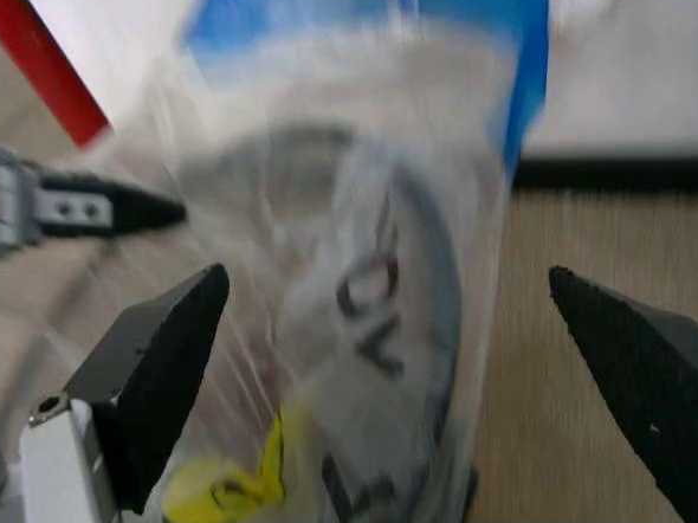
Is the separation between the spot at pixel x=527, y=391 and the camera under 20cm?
Nope
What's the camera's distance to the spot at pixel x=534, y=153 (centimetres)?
About 47.0cm
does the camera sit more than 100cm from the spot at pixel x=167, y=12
Nope
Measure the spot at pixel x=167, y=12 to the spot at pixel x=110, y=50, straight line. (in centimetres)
About 20.0cm
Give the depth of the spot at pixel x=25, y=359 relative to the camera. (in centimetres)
About 71.7cm
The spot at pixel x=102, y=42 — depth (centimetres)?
About 70.3cm
